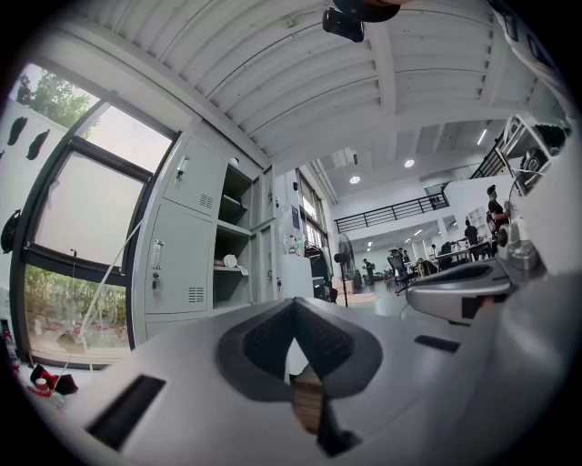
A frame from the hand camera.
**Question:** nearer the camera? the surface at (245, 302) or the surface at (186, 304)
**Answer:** the surface at (186, 304)

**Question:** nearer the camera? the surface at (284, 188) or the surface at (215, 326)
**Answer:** the surface at (215, 326)

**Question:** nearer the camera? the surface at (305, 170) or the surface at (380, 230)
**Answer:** the surface at (305, 170)

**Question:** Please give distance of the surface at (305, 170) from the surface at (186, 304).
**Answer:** 515 centimeters

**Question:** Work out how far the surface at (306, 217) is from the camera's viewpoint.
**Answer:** 409 centimeters

